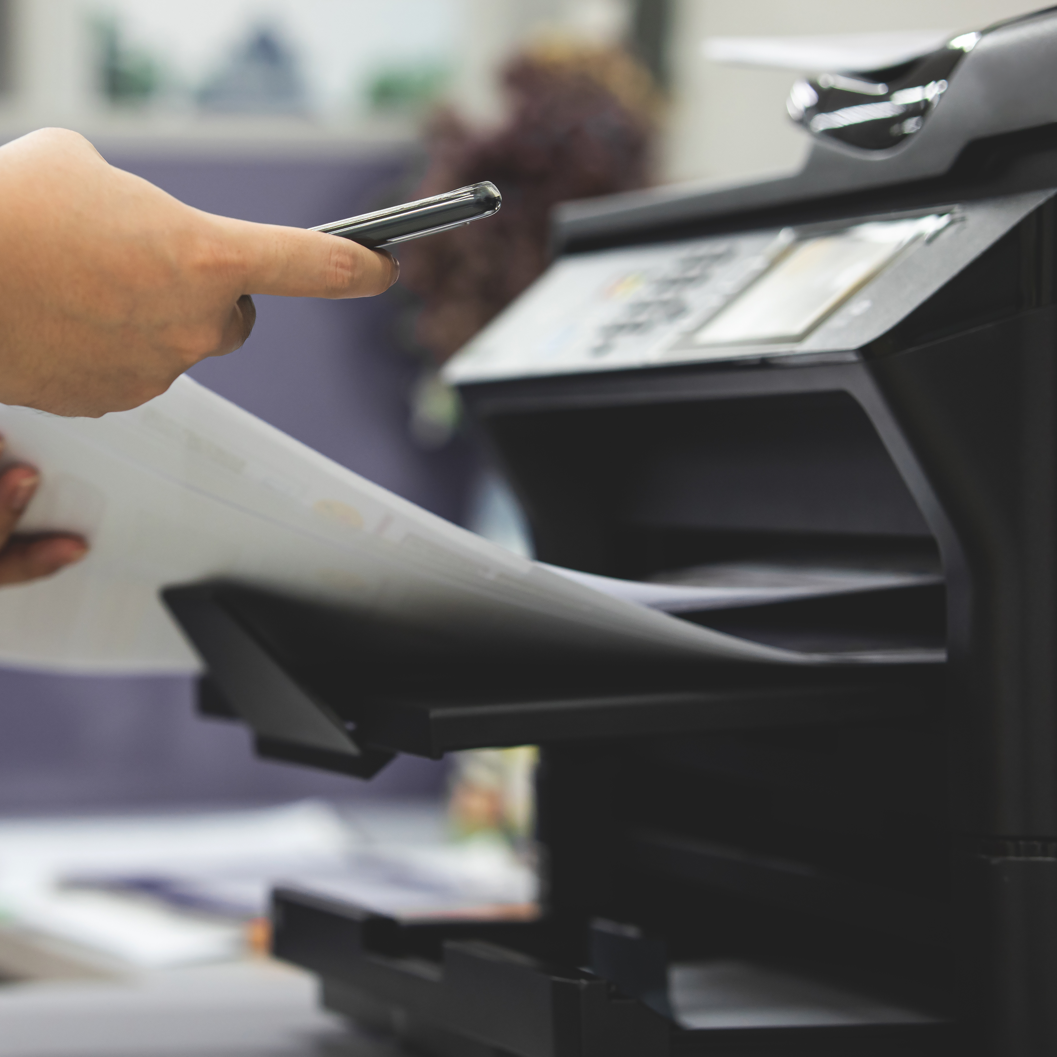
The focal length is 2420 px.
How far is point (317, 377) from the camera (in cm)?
185.2
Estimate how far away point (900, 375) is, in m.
0.692
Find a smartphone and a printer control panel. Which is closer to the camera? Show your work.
Smartphone: at (418, 217), depth ~ 63.6 cm
Printer control panel: at (731, 295), depth ~ 77.9 cm
Comparison: 63.6 < 77.9
Closer to the camera: smartphone
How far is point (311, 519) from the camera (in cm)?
68.9
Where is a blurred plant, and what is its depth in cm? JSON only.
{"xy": [531, 173], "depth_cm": 161.2}
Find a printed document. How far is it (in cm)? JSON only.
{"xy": [279, 544], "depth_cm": 71.2}
